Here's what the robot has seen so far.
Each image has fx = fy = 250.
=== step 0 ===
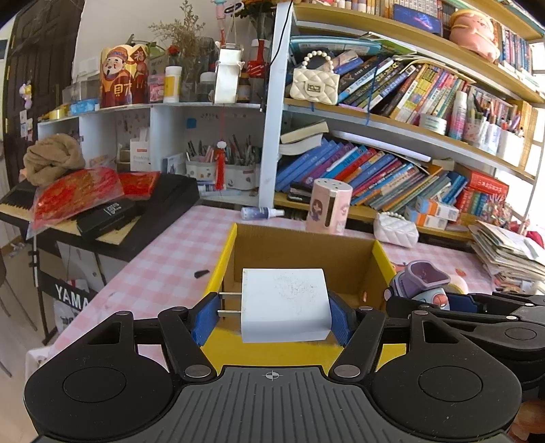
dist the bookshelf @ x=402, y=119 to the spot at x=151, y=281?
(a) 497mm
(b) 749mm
b
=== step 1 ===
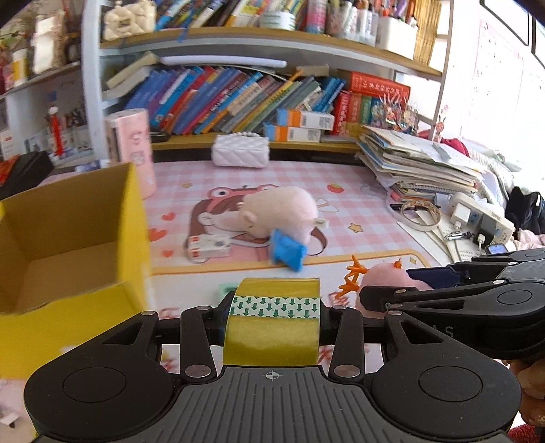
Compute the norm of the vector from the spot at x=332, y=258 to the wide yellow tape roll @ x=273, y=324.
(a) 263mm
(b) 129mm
a
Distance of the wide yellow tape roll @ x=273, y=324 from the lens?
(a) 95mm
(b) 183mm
a
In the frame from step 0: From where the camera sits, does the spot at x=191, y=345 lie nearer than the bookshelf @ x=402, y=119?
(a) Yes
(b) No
a
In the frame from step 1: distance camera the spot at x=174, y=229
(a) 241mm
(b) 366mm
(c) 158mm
b
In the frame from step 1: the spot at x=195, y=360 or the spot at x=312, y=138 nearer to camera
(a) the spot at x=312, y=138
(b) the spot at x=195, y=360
b
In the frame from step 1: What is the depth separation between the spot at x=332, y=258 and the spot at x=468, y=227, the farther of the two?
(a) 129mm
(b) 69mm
b
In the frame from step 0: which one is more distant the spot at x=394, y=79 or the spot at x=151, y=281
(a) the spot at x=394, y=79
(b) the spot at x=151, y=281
a
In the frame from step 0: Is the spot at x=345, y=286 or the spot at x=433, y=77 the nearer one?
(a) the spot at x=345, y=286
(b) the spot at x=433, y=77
a
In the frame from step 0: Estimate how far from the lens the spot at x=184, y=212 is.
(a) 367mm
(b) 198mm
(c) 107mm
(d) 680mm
d
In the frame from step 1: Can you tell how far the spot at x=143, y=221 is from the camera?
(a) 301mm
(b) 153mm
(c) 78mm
a
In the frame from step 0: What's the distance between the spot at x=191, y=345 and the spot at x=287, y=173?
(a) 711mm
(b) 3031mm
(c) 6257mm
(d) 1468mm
a
